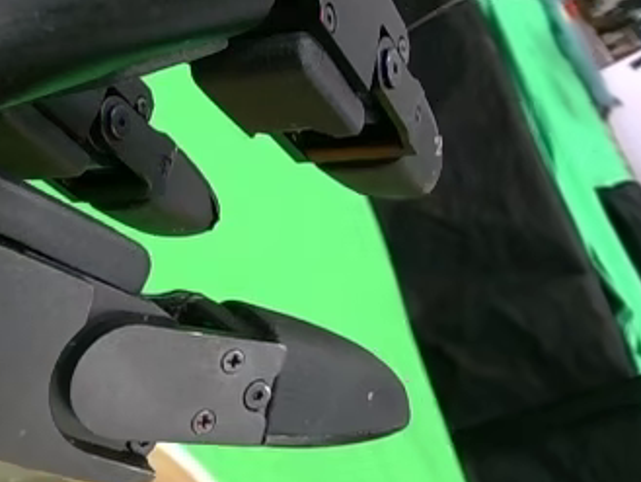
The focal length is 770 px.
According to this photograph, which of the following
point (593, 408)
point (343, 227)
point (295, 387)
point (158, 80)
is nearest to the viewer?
point (295, 387)

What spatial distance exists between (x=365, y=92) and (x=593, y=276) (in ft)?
2.40

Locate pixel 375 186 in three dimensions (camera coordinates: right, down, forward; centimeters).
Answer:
(1.1, -1.1, 15.1)

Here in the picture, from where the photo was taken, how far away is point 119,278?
0.10 meters

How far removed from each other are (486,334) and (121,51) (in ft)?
2.62

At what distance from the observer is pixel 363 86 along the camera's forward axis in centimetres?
12.4

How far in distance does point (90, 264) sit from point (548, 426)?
76.8 cm

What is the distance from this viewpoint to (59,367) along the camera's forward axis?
9.3cm

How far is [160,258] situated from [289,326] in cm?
26.3

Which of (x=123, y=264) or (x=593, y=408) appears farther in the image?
(x=593, y=408)

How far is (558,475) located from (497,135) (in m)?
0.36

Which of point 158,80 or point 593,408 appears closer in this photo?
point 158,80

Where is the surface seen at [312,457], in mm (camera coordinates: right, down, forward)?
(-4, 114, 403)

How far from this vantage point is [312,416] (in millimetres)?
113

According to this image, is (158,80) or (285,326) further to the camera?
(158,80)

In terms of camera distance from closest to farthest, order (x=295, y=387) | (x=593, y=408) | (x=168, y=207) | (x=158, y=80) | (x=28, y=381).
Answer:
(x=28, y=381), (x=295, y=387), (x=168, y=207), (x=158, y=80), (x=593, y=408)

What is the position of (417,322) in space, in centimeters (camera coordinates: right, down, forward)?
(11.0, 9.3, 87.4)

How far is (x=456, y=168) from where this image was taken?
0.85m

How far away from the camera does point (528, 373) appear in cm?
81.7

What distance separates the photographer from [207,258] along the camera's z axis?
0.40m

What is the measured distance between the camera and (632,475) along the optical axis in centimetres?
76.4

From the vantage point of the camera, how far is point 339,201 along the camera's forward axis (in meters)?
0.56

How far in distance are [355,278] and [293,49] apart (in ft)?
1.40
